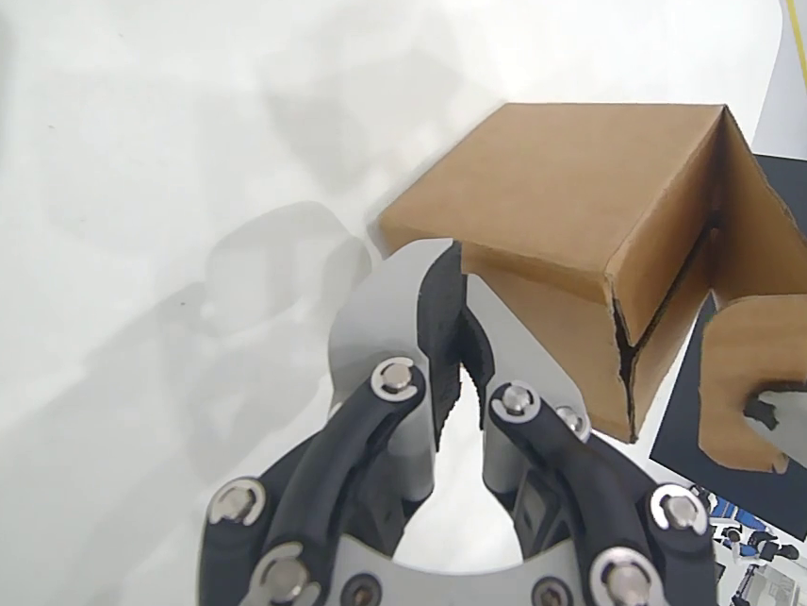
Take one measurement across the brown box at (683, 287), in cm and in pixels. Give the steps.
True span ≈ 12.4 cm
Edges: (489, 118), (792, 382)
Span in pixels = √((792 − 489)² + (382 − 118)²) = 402 px
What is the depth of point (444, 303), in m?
0.097
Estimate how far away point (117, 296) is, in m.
0.102
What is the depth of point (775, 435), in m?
0.102
